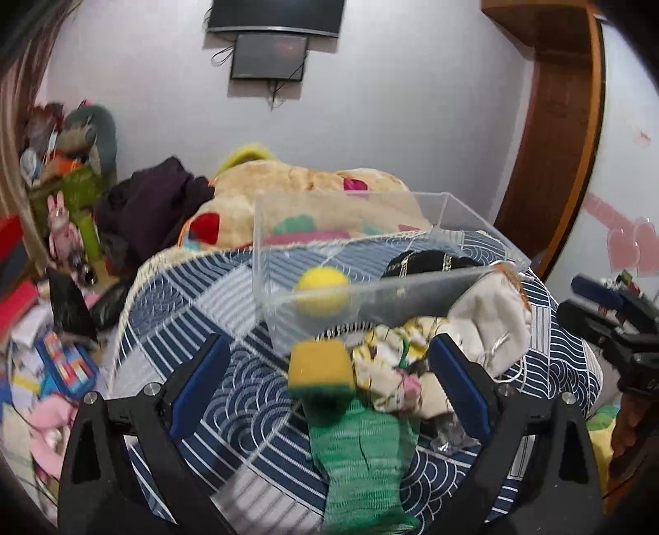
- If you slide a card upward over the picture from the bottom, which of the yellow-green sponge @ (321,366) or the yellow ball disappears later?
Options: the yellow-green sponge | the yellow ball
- the yellow ball
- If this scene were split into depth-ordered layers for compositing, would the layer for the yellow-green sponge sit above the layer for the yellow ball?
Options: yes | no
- yes
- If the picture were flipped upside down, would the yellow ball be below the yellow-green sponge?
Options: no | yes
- yes
